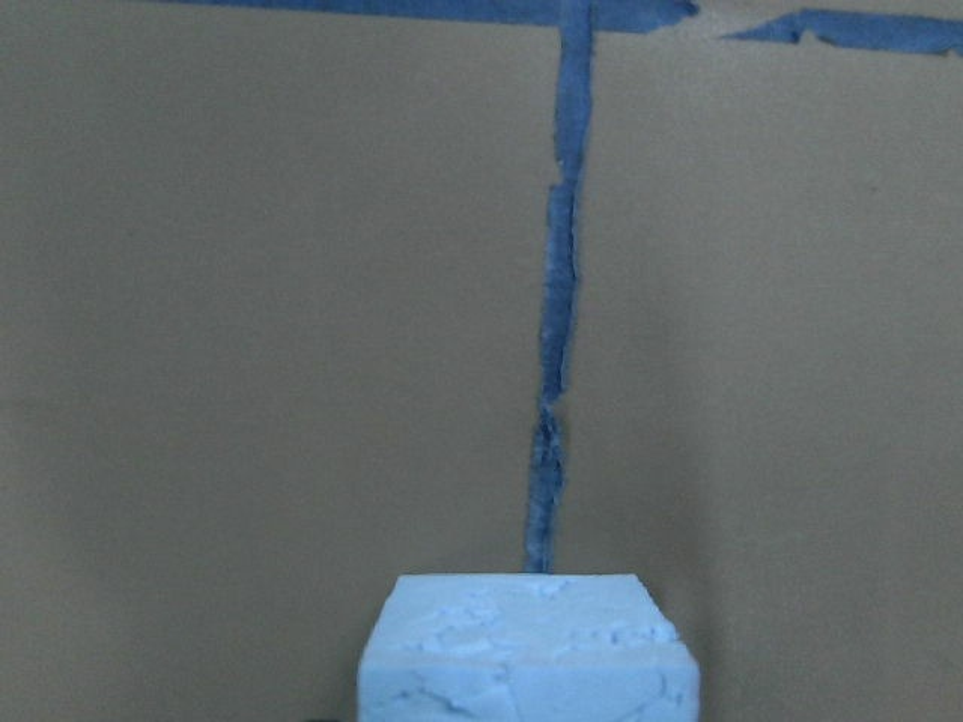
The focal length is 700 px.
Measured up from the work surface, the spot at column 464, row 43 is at 0 centimetres.
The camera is 19 centimetres above the work surface.
